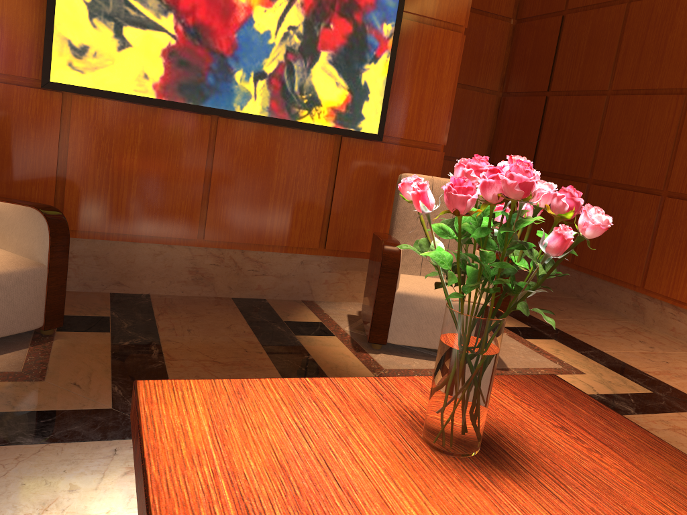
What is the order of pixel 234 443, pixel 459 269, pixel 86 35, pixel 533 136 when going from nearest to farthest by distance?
pixel 234 443 → pixel 459 269 → pixel 86 35 → pixel 533 136

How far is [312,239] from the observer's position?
154 inches

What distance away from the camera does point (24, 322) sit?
262 centimetres

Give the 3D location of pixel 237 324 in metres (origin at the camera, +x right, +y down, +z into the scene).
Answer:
(-0.60, 0.51, 3.34)

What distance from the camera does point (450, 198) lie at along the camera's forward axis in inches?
39.2

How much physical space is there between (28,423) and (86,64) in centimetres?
195

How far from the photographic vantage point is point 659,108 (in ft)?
15.8

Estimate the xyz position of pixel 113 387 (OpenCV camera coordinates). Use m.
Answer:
(-0.92, 0.62, 2.37)

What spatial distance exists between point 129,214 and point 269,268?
935 mm

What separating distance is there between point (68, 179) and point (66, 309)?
2.37 ft

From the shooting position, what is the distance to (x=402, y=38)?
385cm

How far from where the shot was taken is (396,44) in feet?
12.4

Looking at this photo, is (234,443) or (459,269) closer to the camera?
(234,443)

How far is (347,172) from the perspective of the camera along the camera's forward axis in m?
3.90

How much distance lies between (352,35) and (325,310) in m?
1.74

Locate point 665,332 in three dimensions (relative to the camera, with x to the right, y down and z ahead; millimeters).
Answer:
(2524, 773, 4664)

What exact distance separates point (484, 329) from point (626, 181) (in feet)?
14.8

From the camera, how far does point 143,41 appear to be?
10.7ft

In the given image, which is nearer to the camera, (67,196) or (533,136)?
(67,196)

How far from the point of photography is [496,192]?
1024 mm

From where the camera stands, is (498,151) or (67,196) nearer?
(67,196)

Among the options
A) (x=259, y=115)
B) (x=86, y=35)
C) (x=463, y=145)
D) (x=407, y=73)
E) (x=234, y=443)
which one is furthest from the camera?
(x=463, y=145)

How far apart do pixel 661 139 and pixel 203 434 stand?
477 cm
